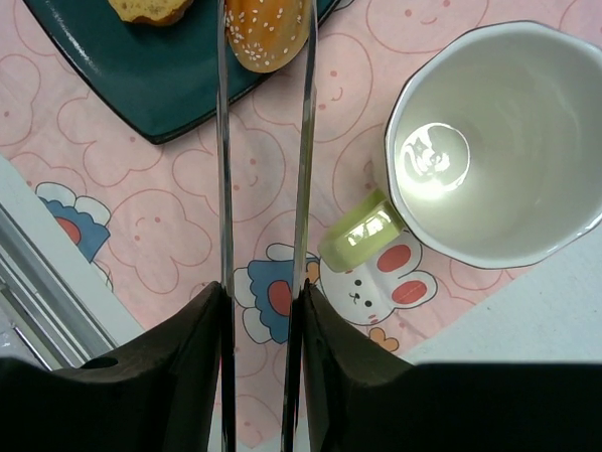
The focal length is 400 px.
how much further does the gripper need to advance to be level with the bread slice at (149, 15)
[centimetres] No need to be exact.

16 centimetres

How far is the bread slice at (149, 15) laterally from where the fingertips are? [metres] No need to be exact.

left by 0.07 metres

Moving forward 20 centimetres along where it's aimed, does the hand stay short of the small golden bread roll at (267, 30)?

no

